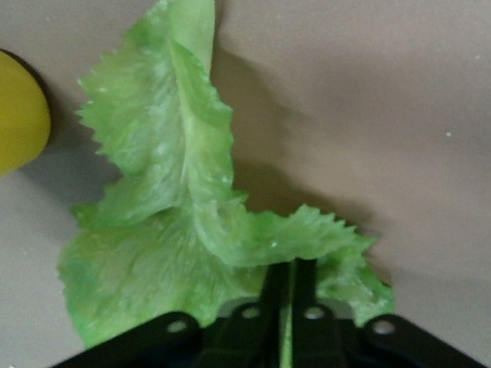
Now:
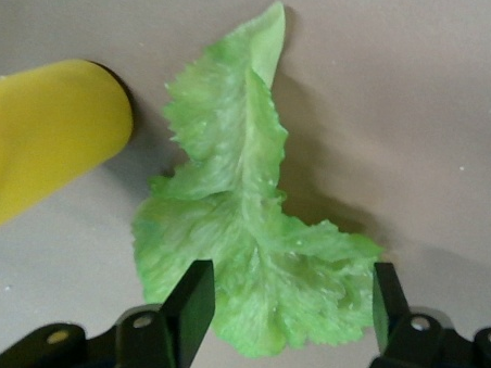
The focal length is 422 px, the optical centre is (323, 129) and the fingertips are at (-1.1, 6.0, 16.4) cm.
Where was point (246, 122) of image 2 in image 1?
[182, 114]
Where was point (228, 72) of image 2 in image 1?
[157, 59]
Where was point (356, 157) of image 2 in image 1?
[327, 142]
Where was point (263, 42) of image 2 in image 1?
[189, 12]
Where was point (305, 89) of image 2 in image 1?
[253, 66]
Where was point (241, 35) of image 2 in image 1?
[164, 9]
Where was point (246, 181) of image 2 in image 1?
[194, 189]
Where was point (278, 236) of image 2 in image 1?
[248, 242]
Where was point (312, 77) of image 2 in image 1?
[259, 53]
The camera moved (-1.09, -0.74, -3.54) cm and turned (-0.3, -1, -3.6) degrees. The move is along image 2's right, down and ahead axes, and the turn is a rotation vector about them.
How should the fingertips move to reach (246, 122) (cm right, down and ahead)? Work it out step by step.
Match in image 1: (182, 114)
Lens distortion: small
Corrected for the turn = (182, 114) rotated by (0.3, 1, 3.6) degrees = (191, 103)
Shift in x = 191 - 246 = -55 px
Pixels from centre = 191 - 323 = -132 px
Depth = (focal length * move right - pixels from centre * move ahead) / shift = (422 * (-1.09) - (-132) * (-3.54)) / (-55) = (-459.98 - 467.28) / (-55) = -927.26 / (-55) = 16.9 cm
Right of the camera = (x - centre x) * depth / focal length = (246 - 323) * 16.9 / 422 = -3.1 cm
Down from the camera = (y - centre y) * depth / focal length = (122 - 129) * 16.9 / 422 = -0.3 cm
Offset = (right, down, depth) - fingertips = (-3.1, -0.3, 16.9) - (-1.1, 6.0, 16.4) = (-2.0, -6.3, 0.5) cm
Would closing now pinch that exact spot? no
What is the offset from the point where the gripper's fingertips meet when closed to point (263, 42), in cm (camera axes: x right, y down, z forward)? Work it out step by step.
Match in image 1: (189, 12)
Lens distortion: small
Corrected for the turn = (189, 12) rotated by (0.3, 1, 3.6) degrees = (204, 2)
Shift in x = 204 - 263 = -59 px
Pixels from centre = 204 - 323 = -119 px
Depth = (focal length * move right - pixels from centre * move ahead) / shift = (422 * (-1.09) - (-119) * (-3.54)) / (-59) = (-459.98 - 421.26) / (-59) = -881.24 / (-59) = 14.9 cm
Right of the camera = (x - centre x) * depth / focal length = (263 - 323) * 14.9 / 422 = -2.1 cm
Down from the camera = (y - centre y) * depth / focal length = (42 - 129) * 14.9 / 422 = -3.1 cm
Offset = (right, down, depth) - fingertips = (-2.1, -3.1, 14.9) - (-1.1, 6.0, 16.4) = (-1.0, -9.1, -1.5) cm
Would closing now pinch that exact spot? no
